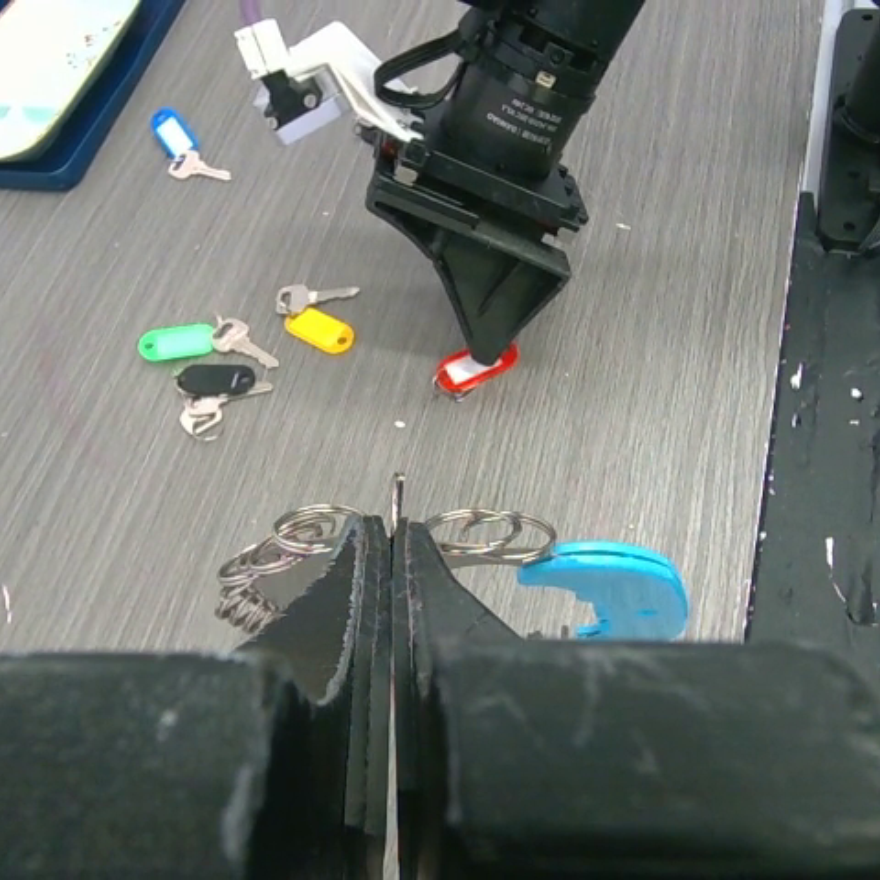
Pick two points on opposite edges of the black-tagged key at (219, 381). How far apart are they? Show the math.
Physical span ≈ 4.8 cm
Edges: (176, 381), (255, 381)
Apparent span = 255 - 176 = 79 px
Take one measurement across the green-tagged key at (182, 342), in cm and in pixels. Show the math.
Physical span ≈ 4.6 cm
Edges: (138, 347), (211, 339)
Apparent span = √((211 - 138)² + (347 - 339)²) = 73 px
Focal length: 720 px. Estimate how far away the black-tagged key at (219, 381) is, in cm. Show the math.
Depth = focal length × physical span / apparent span = 720 × 4.8 / 79 = 43.7 cm
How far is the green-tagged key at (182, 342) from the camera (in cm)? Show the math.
Depth = focal length × physical span / apparent span = 720 × 4.6 / 73 = 45.4 cm
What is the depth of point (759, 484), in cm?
35.3
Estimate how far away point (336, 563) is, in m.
0.11
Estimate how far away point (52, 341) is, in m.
0.47
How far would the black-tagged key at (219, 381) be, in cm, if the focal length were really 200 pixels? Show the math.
Depth = focal length × physical span / apparent span = 200 × 4.8 / 79 = 12.2 cm
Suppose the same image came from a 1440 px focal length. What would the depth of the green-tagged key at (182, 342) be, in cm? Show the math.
Depth = focal length × physical span / apparent span = 1440 × 4.6 / 73 = 90.7 cm
